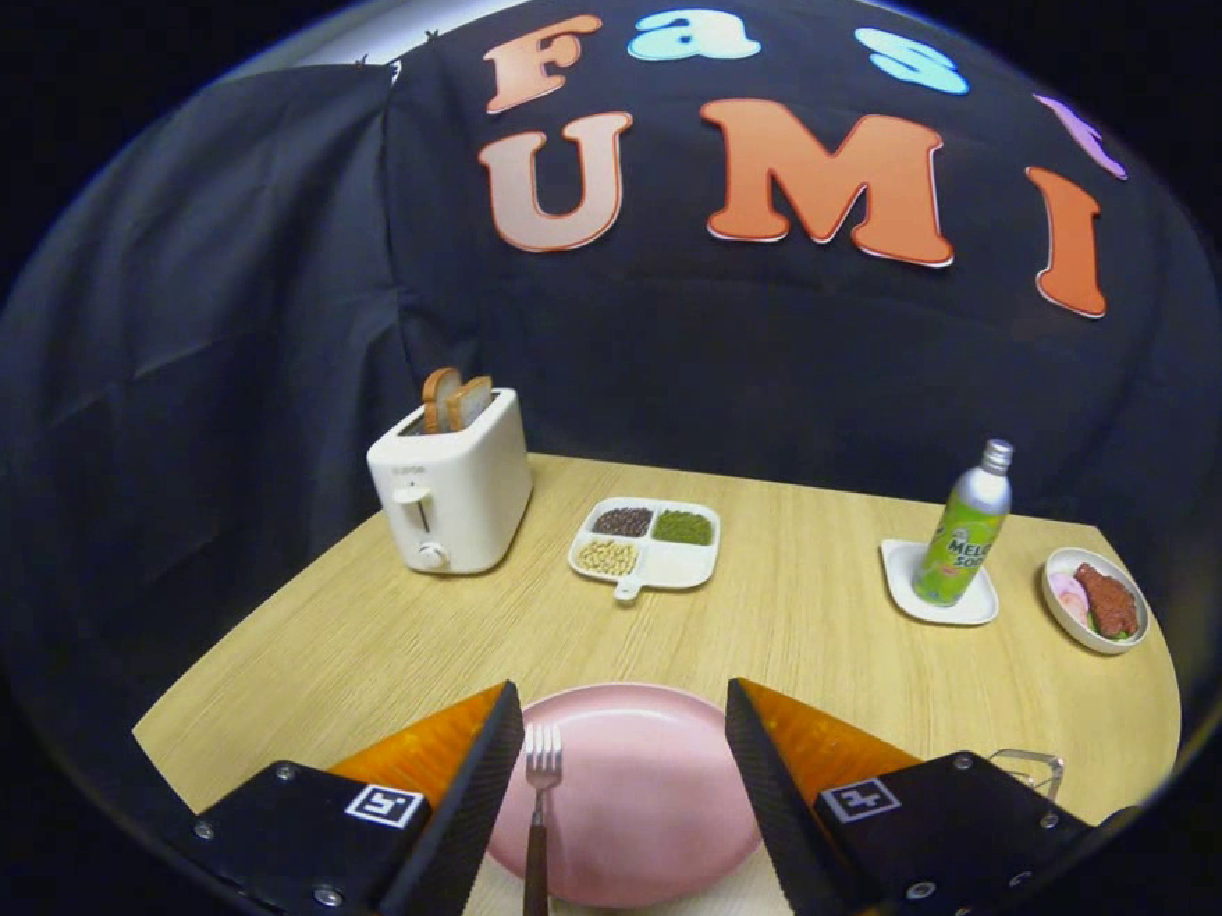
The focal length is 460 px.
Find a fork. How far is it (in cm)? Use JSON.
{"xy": [539, 820], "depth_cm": 22.3}
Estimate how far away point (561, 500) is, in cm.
62.6
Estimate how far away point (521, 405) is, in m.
0.855
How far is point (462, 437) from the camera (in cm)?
40.6
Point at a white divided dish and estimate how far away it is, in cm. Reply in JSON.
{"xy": [647, 542], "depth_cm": 50.9}
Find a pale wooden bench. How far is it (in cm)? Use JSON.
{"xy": [807, 611], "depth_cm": 40.4}
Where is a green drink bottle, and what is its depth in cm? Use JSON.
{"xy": [965, 531], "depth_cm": 33.1}
